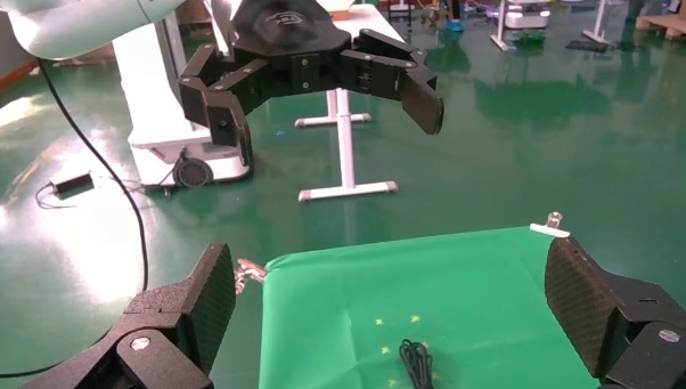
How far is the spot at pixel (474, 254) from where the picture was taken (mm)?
Around 957 millimeters
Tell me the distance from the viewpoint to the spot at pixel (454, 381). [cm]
Around 68.5 centimeters
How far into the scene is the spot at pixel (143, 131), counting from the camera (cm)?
Around 236.5 centimeters
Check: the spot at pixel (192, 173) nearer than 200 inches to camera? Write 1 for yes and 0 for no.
1
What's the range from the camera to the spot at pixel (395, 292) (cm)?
Around 86.9 centimeters
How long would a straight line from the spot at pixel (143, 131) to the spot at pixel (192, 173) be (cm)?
Around 31.0 centimeters
